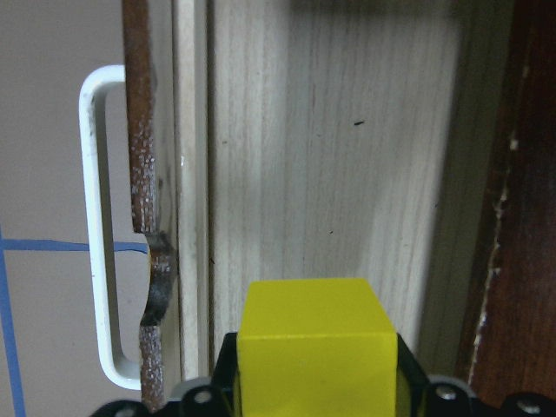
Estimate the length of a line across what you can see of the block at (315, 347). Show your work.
True size ≈ 4.9 cm
Edge pixels: (237, 347), (396, 347)
Size in pixels = 396 - 237 = 159 px
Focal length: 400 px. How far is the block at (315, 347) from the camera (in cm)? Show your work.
Depth = focal length * true size / size in pixels = 400 * 4.9 / 159 = 12.3 cm
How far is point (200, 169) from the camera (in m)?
0.194
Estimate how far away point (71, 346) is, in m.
0.377
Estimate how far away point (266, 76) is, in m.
0.209
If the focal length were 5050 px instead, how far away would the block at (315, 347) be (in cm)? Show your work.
Depth = focal length * true size / size in pixels = 5050 * 4.9 / 159 = 155.6 cm
